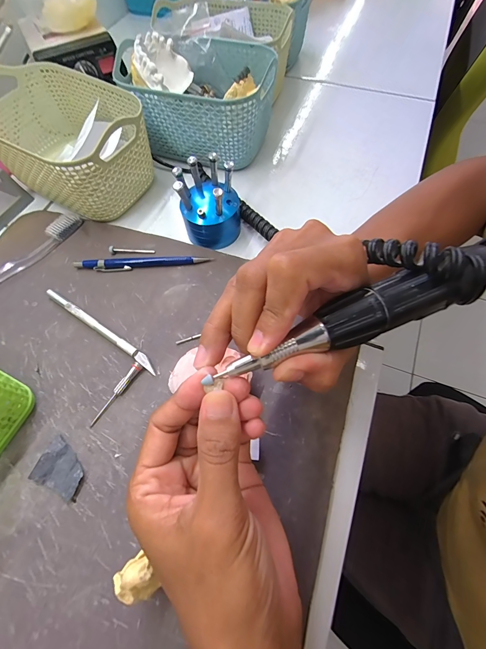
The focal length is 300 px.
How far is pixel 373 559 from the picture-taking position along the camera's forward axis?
1.297 ft

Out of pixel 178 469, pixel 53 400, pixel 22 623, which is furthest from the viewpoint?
pixel 53 400

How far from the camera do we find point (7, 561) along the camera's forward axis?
197mm

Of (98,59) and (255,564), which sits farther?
(98,59)

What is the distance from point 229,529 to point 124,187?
0.321 meters

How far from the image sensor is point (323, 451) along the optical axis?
0.221 m

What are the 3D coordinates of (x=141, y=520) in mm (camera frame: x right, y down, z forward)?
(-49, 94, 143)

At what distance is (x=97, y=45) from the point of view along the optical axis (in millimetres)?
358

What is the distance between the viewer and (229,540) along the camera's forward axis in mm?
120

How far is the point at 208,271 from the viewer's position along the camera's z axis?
298 mm

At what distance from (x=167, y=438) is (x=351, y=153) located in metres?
0.391

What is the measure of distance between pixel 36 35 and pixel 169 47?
182mm

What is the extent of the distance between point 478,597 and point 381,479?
182 millimetres

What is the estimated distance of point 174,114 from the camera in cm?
31.6

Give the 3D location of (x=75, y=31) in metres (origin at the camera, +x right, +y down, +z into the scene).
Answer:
(-0.203, -0.354, 0.360)

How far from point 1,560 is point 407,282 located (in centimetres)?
30.6

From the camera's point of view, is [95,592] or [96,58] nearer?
[95,592]

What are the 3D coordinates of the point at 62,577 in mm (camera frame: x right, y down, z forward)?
(-116, 163, 192)

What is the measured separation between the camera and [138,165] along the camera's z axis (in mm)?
314

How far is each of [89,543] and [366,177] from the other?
43.5cm

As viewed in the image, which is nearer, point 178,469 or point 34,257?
point 178,469

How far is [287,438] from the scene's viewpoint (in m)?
0.226

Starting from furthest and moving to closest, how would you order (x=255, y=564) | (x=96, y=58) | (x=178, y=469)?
(x=96, y=58) > (x=178, y=469) > (x=255, y=564)
